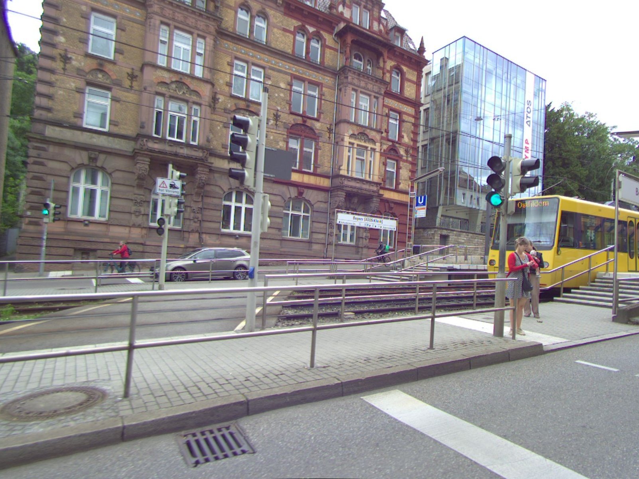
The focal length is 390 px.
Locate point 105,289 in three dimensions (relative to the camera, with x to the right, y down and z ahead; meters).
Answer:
(-6.36, 1.42, 11.71)

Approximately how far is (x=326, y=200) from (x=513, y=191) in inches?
843

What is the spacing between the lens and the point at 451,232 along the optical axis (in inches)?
1372

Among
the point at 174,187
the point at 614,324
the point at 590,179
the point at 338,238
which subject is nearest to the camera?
the point at 614,324

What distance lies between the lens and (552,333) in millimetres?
6934

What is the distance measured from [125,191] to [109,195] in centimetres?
79

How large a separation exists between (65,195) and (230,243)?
8755mm

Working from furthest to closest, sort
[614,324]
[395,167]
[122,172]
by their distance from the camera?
[395,167] > [122,172] > [614,324]

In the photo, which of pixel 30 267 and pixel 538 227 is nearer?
pixel 538 227

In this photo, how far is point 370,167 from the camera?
2885 cm

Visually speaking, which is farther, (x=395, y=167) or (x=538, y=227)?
(x=395, y=167)

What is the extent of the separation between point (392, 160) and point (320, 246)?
9592 millimetres

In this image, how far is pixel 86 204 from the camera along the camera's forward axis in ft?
67.3

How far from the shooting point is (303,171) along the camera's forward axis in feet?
88.0

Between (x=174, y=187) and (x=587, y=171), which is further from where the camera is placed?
(x=587, y=171)

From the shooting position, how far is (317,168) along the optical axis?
89.9 ft

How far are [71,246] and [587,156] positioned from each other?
1968 inches

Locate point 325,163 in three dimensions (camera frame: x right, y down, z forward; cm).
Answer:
(42, -514, 2777)

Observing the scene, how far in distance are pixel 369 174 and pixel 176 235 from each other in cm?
1407

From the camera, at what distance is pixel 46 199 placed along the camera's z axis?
18.1 meters

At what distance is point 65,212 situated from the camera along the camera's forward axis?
20.0m

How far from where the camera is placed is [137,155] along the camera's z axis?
67.2 ft

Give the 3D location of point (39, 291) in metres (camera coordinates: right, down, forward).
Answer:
(-7.87, 1.40, 11.12)
